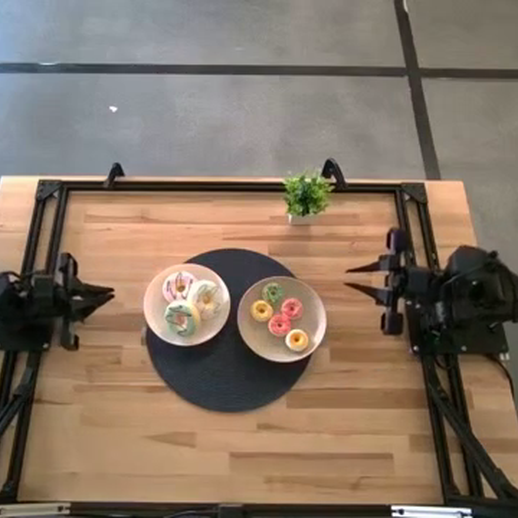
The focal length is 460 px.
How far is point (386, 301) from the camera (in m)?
0.791
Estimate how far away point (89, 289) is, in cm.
83.9
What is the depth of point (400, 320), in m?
0.789
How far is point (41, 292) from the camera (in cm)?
77.0
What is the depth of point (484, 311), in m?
0.902
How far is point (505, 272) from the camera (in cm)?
80.2
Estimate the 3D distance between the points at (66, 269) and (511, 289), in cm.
79.8
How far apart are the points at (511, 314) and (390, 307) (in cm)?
27.6
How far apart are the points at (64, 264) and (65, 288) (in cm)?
4.5
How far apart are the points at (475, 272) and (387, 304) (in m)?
0.149
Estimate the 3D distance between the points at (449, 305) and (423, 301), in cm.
21.3
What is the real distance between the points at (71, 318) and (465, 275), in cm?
66.8
